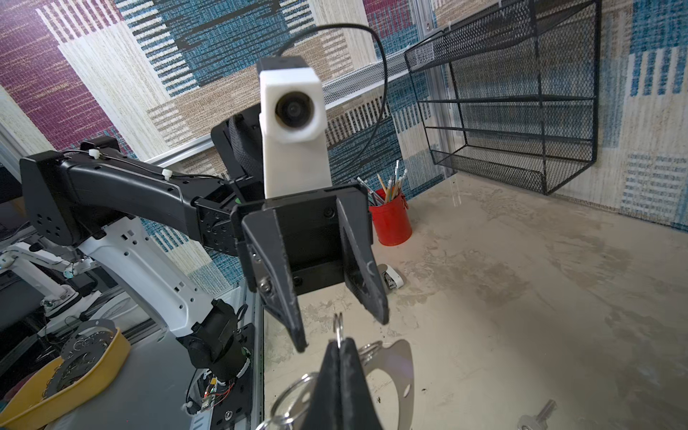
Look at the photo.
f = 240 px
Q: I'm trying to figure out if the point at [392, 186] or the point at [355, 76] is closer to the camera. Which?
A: That's the point at [392, 186].
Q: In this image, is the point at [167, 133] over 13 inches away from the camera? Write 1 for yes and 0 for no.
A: 1
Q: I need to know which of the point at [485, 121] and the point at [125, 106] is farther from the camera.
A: The farther one is the point at [485, 121].
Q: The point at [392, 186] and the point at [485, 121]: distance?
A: 13.3 inches or so.
